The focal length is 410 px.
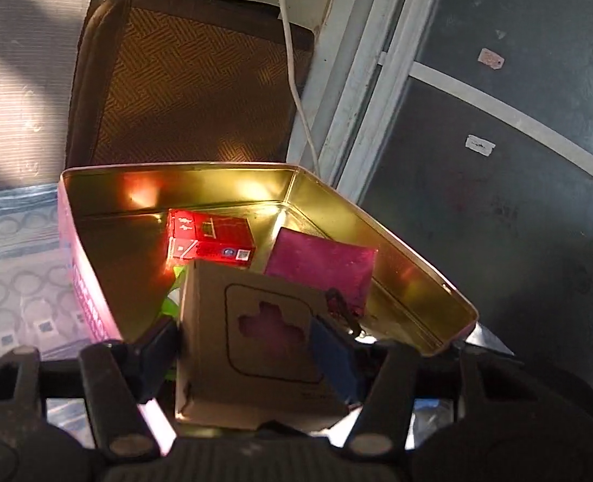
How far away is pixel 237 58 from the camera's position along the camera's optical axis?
0.460m

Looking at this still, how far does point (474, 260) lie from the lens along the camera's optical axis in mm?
539

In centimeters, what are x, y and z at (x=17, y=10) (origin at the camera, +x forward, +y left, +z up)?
(25.4, 24.5, 20.9)

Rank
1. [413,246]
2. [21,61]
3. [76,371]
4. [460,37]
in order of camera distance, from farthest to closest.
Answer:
[413,246], [460,37], [21,61], [76,371]

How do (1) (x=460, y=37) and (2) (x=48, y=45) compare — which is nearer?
(2) (x=48, y=45)

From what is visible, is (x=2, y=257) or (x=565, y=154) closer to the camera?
(x=2, y=257)

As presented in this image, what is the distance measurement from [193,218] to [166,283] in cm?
8.5

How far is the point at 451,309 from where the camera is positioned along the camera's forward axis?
0.379m

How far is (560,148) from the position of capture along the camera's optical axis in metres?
0.424

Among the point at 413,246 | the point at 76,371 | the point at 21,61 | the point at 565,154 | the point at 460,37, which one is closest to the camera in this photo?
the point at 76,371

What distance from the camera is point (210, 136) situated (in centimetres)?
51.6

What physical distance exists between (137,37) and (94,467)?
0.408 metres

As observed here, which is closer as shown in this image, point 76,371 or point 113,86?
point 76,371

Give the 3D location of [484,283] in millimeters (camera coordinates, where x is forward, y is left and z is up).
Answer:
(535, -271, -61)

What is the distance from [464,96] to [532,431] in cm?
52.2

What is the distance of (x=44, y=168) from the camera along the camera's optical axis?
1.209ft

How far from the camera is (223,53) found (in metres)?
0.440

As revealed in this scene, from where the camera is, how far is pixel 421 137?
549mm

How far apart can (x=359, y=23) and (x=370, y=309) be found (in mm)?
439

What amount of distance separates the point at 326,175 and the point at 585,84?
0.440m

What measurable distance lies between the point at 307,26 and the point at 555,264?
0.494 metres

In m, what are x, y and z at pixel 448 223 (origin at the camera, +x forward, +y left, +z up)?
(0.553, -0.220, 0.024)

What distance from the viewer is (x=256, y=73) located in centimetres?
50.0
